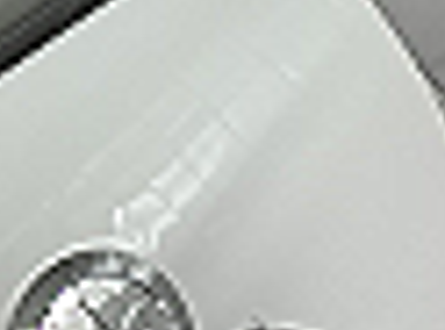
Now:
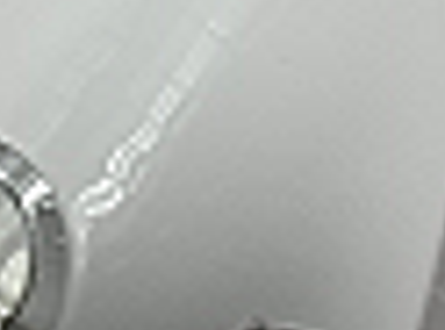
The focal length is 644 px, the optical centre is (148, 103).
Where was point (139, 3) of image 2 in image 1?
[245, 176]
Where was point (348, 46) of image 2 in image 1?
[386, 224]
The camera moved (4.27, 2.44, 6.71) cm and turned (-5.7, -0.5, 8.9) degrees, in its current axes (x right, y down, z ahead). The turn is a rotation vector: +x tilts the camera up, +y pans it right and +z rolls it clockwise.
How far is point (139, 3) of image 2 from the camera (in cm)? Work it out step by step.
Same point in image 1: (245, 176)
Lens distortion: small
With the camera's turn undone = (245, 176) rotated by (5.7, 0.5, -8.9) degrees = (255, 96)
Shift in x = 255 - 139 = 116 px
Pixels from centre = 255 - 148 = 107 px
Depth = (focal length × move right - pixels from centre × move ahead) / shift = (644 × 4.27 - 107 × 6.71) / 116 = (2749.88 - 717.97) / 116 = 2031.91 / 116 = 17.5 cm
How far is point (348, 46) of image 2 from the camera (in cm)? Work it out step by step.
Same point in image 1: (386, 224)
Lens distortion: small
With the camera's turn undone = (386, 224) rotated by (5.7, 0.5, -8.9) degrees = (401, 121)
Shift in y = 121 - 46 = 75 px
Pixels from centre = 121 - 103 = 18 px
Depth = (focal length × move down - pixels from centre × move ahead) / shift = (644 × 2.44 - 18 × 6.71) / 75 = (1571.36 - 120.78) / 75 = 1450.58 / 75 = 19.3 cm
